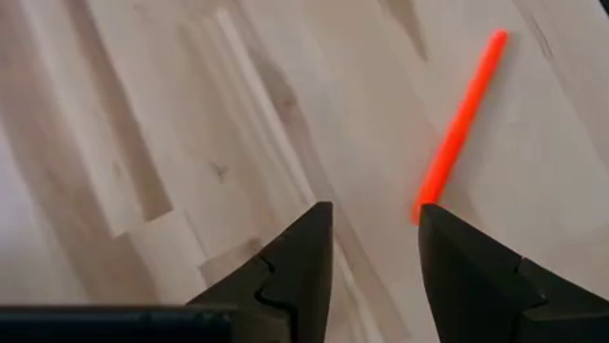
Operator: How far back from the lens is the pen located at 459,127? I need it in centimetres. No need to be exact.
Robot: 26 cm
Operator: Report the point-to-point distance between the spot at pixel 385,123 and the pen located at 459,127. I need it in centimetres. No need to be exact.
Robot: 5 cm
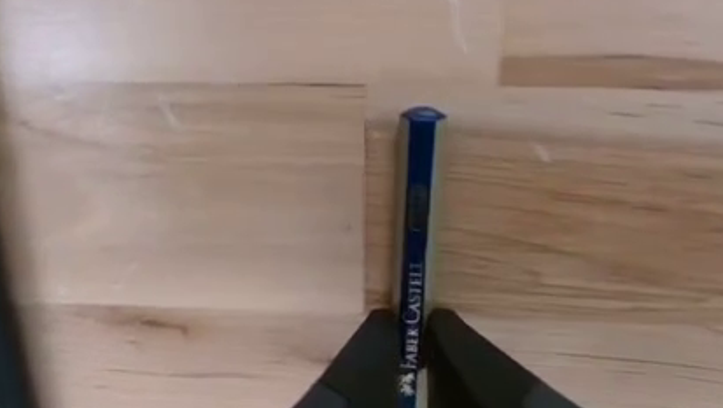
Operator: How far back from the lens is the dark blue pencil located at 417,219? I need it in centimetres. No need to be exact.
Robot: 10 cm
Operator: Report the point-to-point distance between the spot at pixel 11,333 and the spot at pixel 293,310. I need it in centimetres. No need to be exact.
Robot: 6 cm
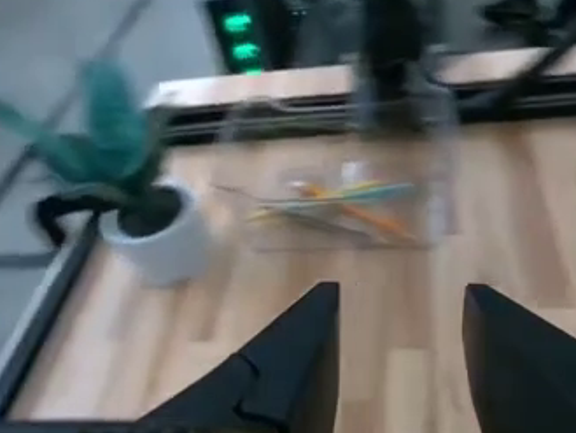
Operator: How far back from the lens is the spot at pixel 35,344? I need it in centimetres. No need to be exact.
Robot: 63 cm
Operator: Report the point-to-point distance between the spot at pixel 77,16 and the spot at pixel 35,344. I need it in centimetres. No need to be exact.
Robot: 358 cm
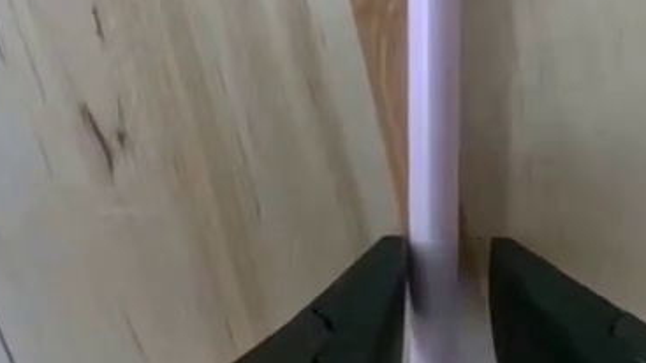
Operator: How far back from the lens is the spot at pixel 623,44? I need it in centimetres. No need to be exact.
Robot: 10 cm
Operator: Report the point-to-point distance between the spot at pixel 409,303 and the spot at pixel 168,103. I need it in centimetres. No need to be exact.
Robot: 6 cm
